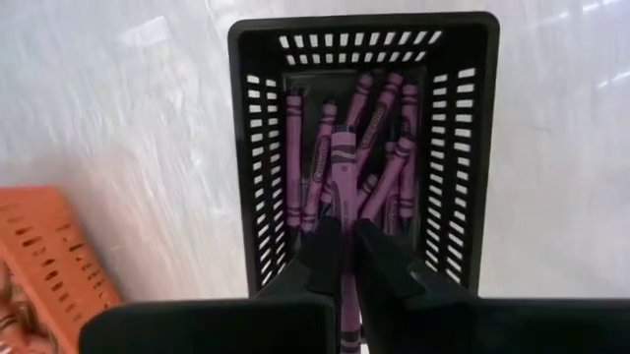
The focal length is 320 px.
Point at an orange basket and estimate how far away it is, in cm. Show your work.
Pixel: (46, 255)
Endpoints: (18, 282), (87, 244)
Size in pixels = sqrt((87 - 18)**2 + (282 - 244)**2) = 79 px
Actual size ~ 4.6 cm
Distance = focal length * actual size / size in pixels = 320 * 4.6 / 79 = 18.6 cm
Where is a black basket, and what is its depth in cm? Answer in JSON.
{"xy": [309, 52], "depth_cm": 15.5}
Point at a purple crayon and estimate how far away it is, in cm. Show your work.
Pixel: (329, 109)
Endpoints: (307, 233), (331, 101)
Size in pixels = sqrt((331 - 307)**2 + (233 - 101)**2) = 134 px
Actual size ~ 7.9 cm
Distance = focal length * actual size / size in pixels = 320 * 7.9 / 134 = 18.9 cm
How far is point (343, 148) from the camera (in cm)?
10.3
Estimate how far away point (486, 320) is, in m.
0.035
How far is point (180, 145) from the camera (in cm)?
20.1
